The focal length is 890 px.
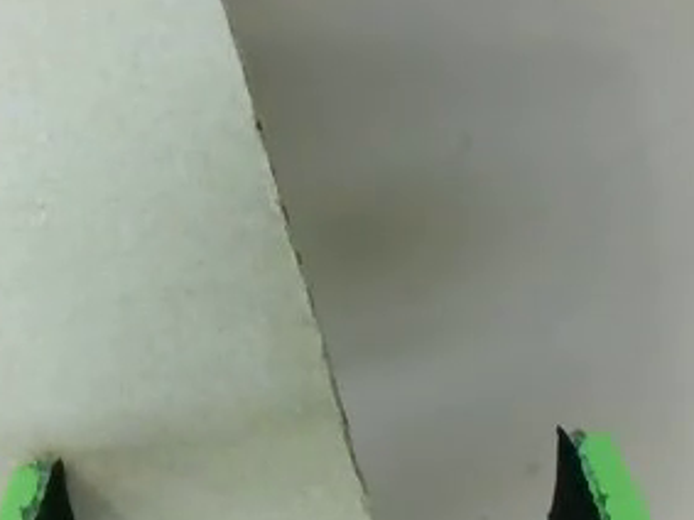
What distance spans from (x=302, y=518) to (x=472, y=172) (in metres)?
0.153

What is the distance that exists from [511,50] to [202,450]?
17.0 centimetres

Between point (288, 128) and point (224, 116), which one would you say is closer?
point (224, 116)

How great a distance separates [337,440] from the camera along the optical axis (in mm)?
133

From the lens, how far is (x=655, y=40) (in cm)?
26.4

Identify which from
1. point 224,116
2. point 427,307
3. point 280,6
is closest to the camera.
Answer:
point 224,116

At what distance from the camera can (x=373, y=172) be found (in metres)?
0.264

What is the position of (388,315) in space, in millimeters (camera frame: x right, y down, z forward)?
(13, 17, 280)

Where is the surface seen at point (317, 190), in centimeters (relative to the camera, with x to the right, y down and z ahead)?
(-0.9, -2.1, 26.3)

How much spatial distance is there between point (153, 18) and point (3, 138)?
0.090 ft

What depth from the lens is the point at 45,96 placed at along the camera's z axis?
11.4cm

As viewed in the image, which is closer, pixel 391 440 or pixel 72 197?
pixel 72 197

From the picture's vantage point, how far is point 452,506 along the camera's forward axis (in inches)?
12.12

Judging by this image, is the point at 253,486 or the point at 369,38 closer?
the point at 253,486

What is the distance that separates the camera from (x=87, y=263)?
123 mm

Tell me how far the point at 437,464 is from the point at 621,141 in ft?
0.409

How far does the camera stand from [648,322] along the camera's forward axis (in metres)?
0.295

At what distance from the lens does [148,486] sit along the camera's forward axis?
0.452 feet

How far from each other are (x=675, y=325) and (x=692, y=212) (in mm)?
41

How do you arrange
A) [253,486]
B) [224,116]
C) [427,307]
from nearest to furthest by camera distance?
[224,116] < [253,486] < [427,307]

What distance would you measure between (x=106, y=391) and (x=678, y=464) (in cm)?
25.5

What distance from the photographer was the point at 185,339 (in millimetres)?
127

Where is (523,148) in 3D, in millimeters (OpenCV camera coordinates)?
(54, -34, 268)
